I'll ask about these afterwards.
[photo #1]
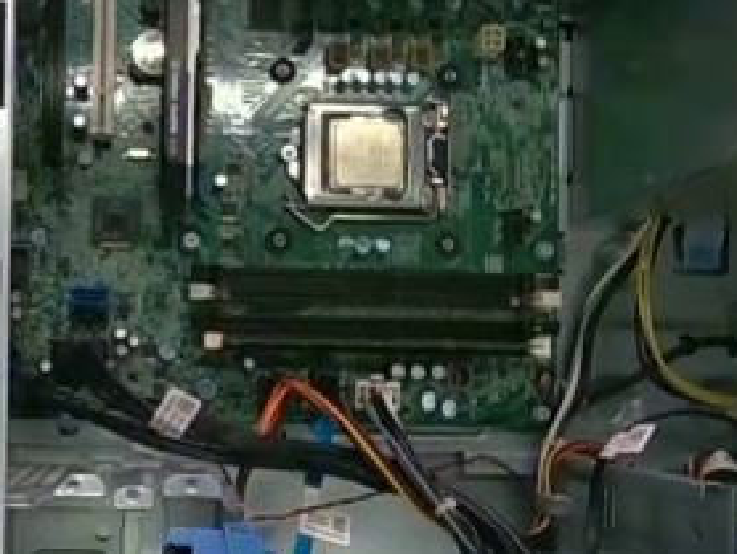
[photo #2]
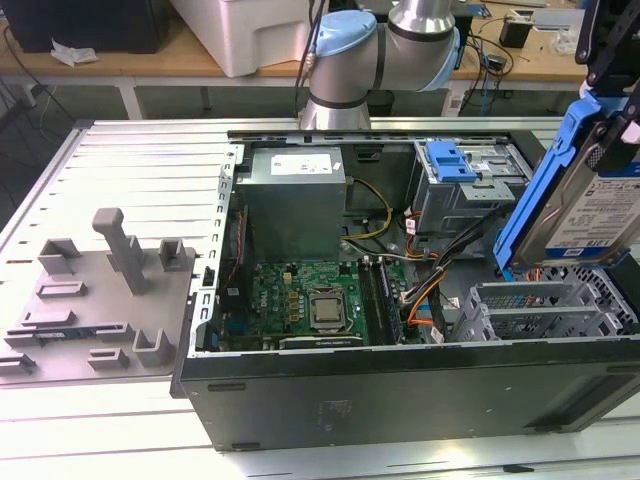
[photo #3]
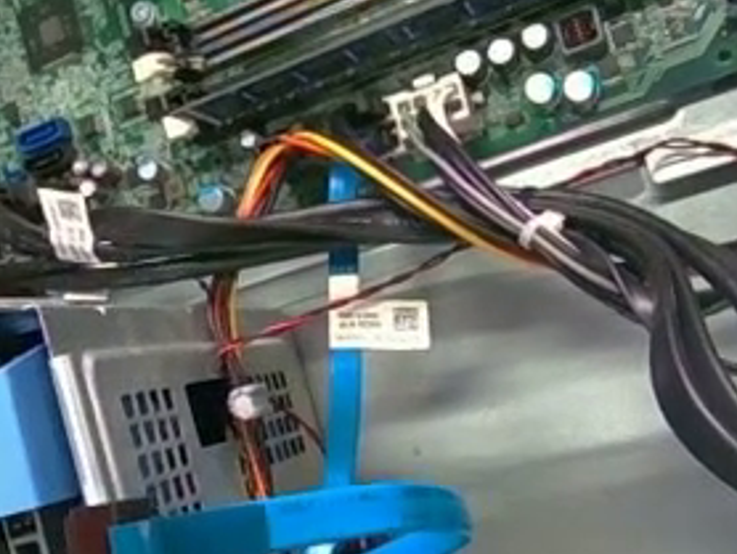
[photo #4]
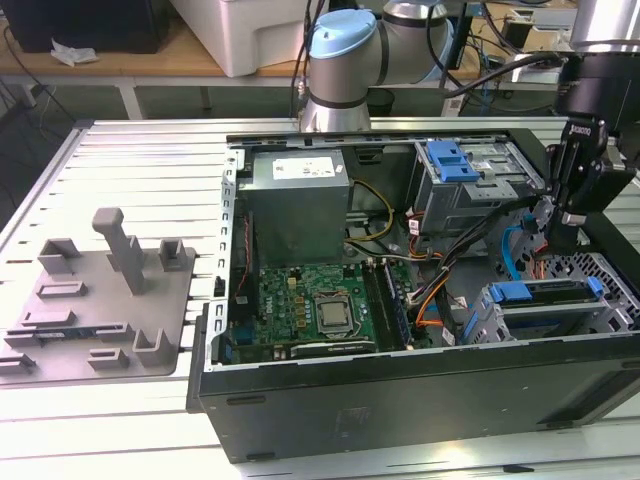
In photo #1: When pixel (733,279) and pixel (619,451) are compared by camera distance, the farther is pixel (733,279).
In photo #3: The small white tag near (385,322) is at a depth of 27 cm.
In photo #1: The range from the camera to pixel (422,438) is 49 cm.
